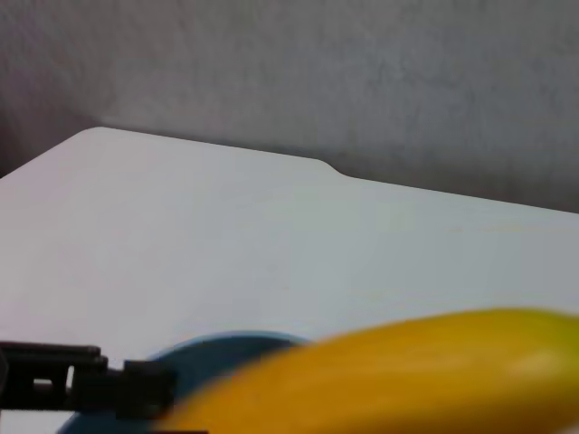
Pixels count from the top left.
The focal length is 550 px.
<question>Estimate depth: pixel (20, 287). I need it in inches. Format: JSON</question>
<answer>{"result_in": 20.7}</answer>
<question>Please report the distance between the lens and pixel (61, 127). I need it in inches. Format: JSON</question>
<answer>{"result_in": 36.1}</answer>
<question>From the camera, how far is pixel (298, 257) in inches? Format: JSON</question>
<answer>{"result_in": 19.6}</answer>
<question>Which is farther out, pixel (213, 304) or pixel (172, 196)? Format: JSON</question>
<answer>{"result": "pixel (172, 196)"}</answer>
<question>Estimate depth: pixel (232, 70). I need it in inches. Format: JSON</question>
<answer>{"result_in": 25.7}</answer>
<question>camera to pixel (6, 61) distance pls
I need it in inches. Format: JSON</question>
<answer>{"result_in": 35.0}</answer>
<question>Give the 3D distance separating pixel (61, 127) and pixel (172, 196). I need it in inches. Format: JSON</question>
<answer>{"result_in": 15.6}</answer>
